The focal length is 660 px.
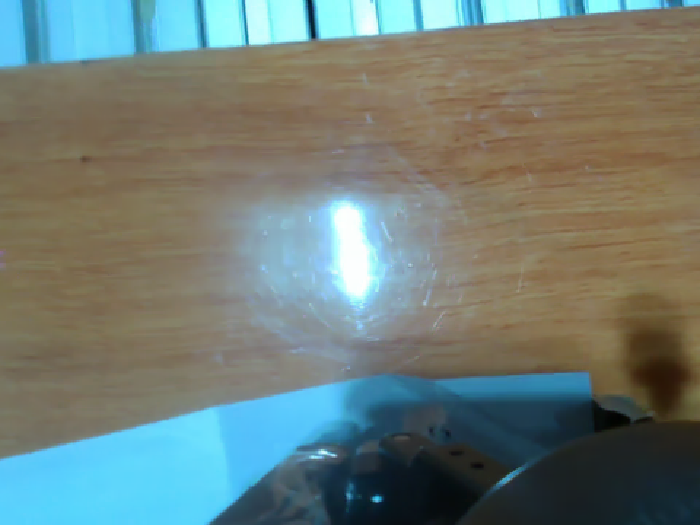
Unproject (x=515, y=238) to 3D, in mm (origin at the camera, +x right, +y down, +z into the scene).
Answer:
(69, -10, 273)

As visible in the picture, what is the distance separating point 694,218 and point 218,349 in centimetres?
20.7

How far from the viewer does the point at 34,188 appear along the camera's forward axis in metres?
0.28

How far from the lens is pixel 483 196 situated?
0.28 m

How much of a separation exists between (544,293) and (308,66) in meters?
0.14

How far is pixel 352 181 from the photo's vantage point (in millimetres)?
277

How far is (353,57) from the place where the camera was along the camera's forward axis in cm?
28.2

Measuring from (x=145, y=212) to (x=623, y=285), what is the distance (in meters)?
0.20

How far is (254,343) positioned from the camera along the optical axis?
0.27 m

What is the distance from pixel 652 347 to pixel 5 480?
0.864ft

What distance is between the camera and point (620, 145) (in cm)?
27.6

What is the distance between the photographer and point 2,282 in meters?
0.28

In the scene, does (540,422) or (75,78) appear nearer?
(540,422)

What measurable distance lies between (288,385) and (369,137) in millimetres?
108

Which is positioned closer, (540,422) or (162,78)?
(540,422)

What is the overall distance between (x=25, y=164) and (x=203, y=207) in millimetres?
73

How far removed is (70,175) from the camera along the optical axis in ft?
0.92

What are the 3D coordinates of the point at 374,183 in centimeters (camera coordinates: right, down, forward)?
(1.0, -3.3, 27.6)

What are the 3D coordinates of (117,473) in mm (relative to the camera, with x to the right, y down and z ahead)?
(-90, 82, 265)

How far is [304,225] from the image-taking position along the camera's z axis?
0.28m
